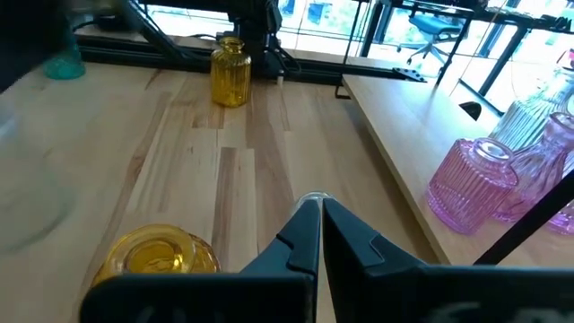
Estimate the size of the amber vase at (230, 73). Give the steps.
Real size ≈ 10.4 cm
Opposite edges: (230, 37), (230, 107)
Size in the image = 107 − 37 = 70 px
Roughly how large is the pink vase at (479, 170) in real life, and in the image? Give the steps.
Real size ≈ 8.7 cm
Opposite edges: (440, 218), (501, 144)
Size in the image = √((501 − 440)² + (218 − 144)²) = 96 px
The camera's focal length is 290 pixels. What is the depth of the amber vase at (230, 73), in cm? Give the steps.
Depth = focal length × real size / size in the image = 290 × 10.4 / 70 = 43.1 cm
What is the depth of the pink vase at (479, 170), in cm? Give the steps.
Depth = focal length × real size / size in the image = 290 × 8.7 / 96 = 26.3 cm
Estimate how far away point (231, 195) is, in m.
0.329
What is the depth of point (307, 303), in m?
0.036
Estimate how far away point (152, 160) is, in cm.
35.1
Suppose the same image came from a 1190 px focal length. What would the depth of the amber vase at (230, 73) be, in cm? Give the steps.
Depth = focal length × real size / size in the image = 1190 × 10.4 / 70 = 176.8 cm
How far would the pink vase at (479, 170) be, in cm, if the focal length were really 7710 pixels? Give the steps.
Depth = focal length × real size / size in the image = 7710 × 8.7 / 96 = 698.7 cm
